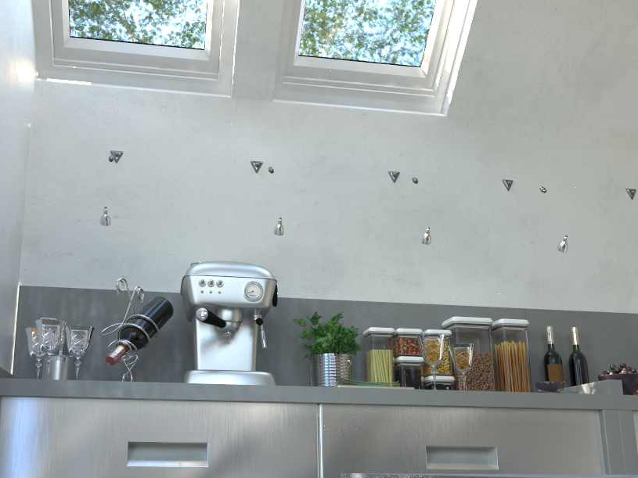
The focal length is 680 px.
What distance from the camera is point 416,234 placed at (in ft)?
9.88

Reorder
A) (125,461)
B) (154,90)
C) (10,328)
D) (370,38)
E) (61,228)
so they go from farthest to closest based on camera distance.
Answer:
(370,38), (154,90), (61,228), (10,328), (125,461)

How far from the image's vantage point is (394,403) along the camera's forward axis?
2.16 meters

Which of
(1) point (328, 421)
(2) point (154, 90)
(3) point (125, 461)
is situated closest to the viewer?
(3) point (125, 461)

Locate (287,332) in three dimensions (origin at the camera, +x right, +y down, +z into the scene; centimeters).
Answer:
(-13, 38, 272)

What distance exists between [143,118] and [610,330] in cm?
219

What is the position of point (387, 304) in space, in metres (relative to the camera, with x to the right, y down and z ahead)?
(0.28, 0.27, 2.86)

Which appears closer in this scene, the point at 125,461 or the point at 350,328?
the point at 125,461

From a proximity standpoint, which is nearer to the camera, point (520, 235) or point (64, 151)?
point (64, 151)

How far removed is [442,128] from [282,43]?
802 mm

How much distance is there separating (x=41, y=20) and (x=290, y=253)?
1377 mm

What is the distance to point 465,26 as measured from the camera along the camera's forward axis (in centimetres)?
311

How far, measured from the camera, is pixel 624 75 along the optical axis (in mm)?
3296

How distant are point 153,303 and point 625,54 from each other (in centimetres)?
236

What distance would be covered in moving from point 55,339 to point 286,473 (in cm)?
82

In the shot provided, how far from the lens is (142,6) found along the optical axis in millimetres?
2949

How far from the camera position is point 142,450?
6.52 ft

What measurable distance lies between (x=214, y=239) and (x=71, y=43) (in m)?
1.04

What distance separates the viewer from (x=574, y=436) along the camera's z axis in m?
2.29

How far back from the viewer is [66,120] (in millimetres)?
2809

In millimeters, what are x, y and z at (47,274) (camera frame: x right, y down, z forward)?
(-1055, 136, 2585)

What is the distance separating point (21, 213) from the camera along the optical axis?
8.50 feet
